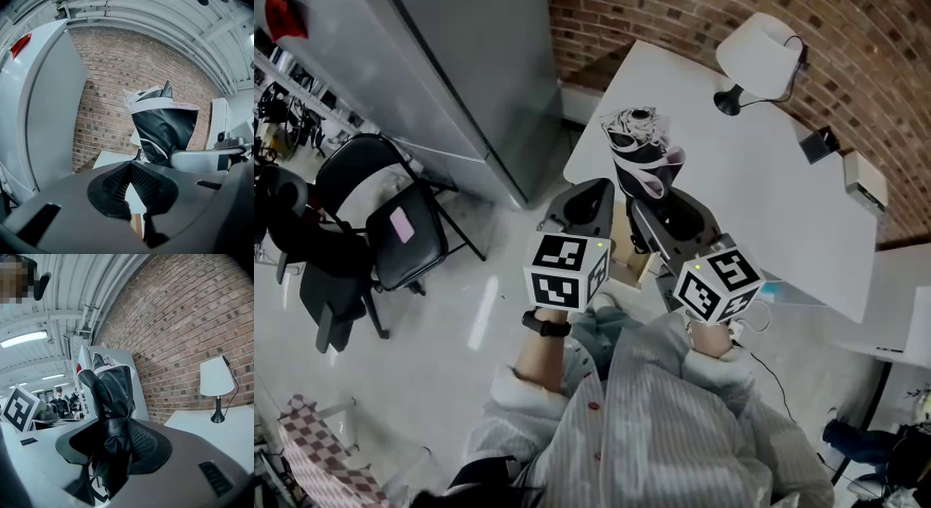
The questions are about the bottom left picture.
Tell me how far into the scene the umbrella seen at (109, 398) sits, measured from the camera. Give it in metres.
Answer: Estimated at 0.095 metres.
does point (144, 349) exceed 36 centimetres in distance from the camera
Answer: yep
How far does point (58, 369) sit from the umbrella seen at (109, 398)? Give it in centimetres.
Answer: About 377.3 centimetres apart.
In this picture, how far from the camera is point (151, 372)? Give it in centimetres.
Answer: 78.8 centimetres from the camera.
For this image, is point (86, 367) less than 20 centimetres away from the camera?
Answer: nope
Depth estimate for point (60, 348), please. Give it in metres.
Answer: 1.707 metres from the camera.
